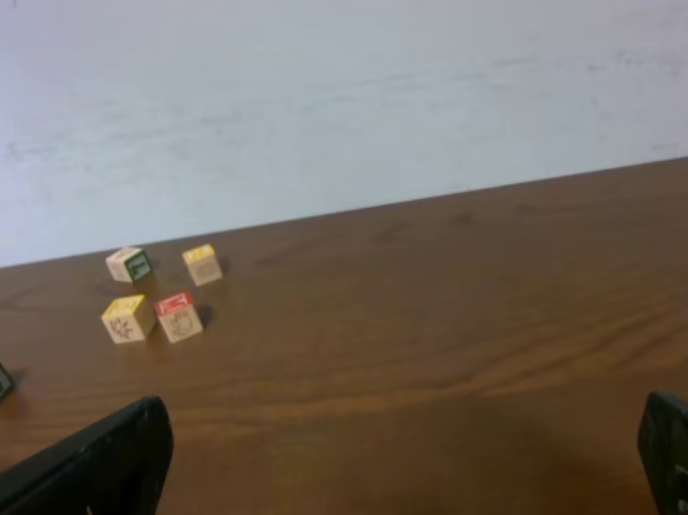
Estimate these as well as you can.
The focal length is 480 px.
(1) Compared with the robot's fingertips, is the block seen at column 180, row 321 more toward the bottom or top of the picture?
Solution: The block seen at column 180, row 321 is closer to the top edge than the robot's fingertips.
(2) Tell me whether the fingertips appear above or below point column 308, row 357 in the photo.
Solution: The fingertips appear below point column 308, row 357 in the photo.
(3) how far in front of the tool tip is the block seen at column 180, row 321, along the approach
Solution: 11 inches in the pointing direction.
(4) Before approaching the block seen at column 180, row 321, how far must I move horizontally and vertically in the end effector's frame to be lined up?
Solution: Go 7 inches left and 6 inches down.
